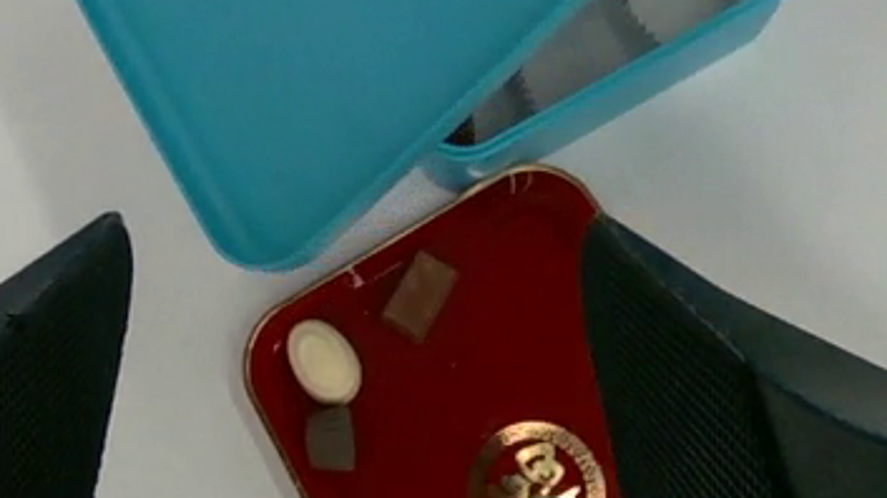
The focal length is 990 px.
[request] The red tray located at [478, 418] on the left side of the tool?
[reply] nope
[request] Work out how far left or right the brown square located at [420, 293] is from the claw.
[reply] Just about 23 millimetres right.
[request] Suppose you drive the end effector forward by 90 millimetres. Would you still come up short of the brown square located at [420, 293]?
[reply] yep
